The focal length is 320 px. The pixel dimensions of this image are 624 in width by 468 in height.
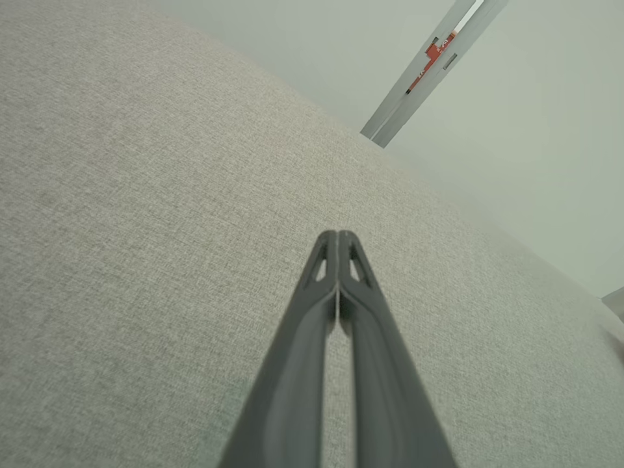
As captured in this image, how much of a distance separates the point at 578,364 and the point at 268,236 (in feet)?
1.224

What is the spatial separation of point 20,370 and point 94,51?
0.251 meters

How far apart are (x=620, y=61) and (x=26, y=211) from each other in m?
0.959

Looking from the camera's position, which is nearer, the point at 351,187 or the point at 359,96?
the point at 351,187

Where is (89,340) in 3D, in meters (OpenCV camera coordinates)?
(-0.098, 0.047, 0.142)

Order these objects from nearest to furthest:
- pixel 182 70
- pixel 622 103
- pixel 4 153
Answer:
pixel 4 153
pixel 182 70
pixel 622 103

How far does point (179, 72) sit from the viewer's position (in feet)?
0.957

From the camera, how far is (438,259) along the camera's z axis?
12.10 inches

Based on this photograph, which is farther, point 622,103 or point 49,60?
point 622,103

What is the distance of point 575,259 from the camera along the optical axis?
0.918 m

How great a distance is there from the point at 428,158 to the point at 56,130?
76.4 cm

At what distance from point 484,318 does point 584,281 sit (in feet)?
3.304

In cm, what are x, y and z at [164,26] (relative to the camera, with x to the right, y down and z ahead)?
(-16.5, -23.3, 34.4)

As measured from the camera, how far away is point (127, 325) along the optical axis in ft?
0.498

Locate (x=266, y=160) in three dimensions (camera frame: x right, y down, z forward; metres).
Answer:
(-0.037, -0.064, 0.269)

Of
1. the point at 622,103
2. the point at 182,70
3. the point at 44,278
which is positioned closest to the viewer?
the point at 44,278

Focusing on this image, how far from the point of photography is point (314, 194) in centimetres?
27.4

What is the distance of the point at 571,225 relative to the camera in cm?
84.5

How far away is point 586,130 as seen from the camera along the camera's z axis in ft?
2.227

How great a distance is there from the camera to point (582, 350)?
0.358 meters

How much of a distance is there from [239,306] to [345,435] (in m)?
0.090

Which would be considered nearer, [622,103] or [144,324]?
[144,324]

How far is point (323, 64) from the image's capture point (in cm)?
68.3
